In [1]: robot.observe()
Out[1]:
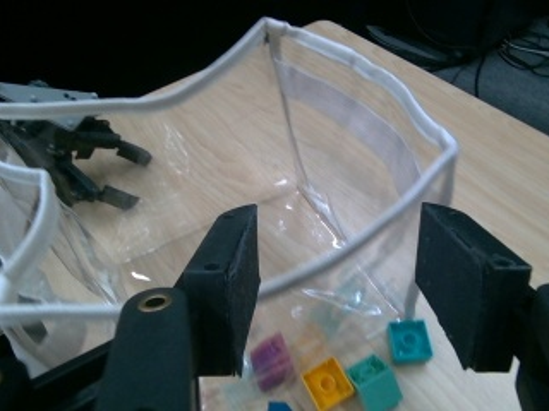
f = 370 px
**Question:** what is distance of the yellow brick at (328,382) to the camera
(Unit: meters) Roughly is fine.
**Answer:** 0.30 m.

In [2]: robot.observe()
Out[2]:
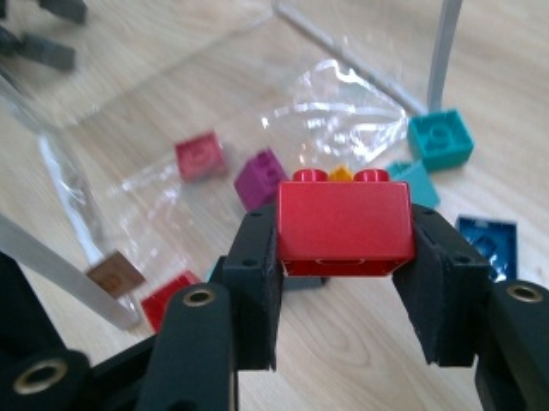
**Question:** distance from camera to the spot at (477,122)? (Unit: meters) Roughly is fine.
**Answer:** 0.25 m.

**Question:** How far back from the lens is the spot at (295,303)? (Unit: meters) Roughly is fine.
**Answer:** 0.22 m.

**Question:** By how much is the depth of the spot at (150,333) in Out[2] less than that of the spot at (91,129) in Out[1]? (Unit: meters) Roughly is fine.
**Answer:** 0.24 m.

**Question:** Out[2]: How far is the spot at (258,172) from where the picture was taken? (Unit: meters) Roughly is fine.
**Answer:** 0.23 m.

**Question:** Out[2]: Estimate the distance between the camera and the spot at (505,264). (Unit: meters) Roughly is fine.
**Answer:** 0.19 m.

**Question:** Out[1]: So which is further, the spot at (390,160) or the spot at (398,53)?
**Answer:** The spot at (398,53).

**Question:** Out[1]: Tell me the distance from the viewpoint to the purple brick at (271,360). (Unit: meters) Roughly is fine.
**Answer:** 0.30 m.

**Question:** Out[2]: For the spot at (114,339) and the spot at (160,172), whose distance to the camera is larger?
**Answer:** The spot at (160,172).

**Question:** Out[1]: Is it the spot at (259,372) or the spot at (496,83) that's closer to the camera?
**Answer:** The spot at (259,372).

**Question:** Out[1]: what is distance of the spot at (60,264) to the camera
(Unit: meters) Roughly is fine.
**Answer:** 0.42 m.

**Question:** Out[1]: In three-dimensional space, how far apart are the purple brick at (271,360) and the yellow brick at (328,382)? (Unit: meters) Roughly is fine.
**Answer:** 0.05 m.

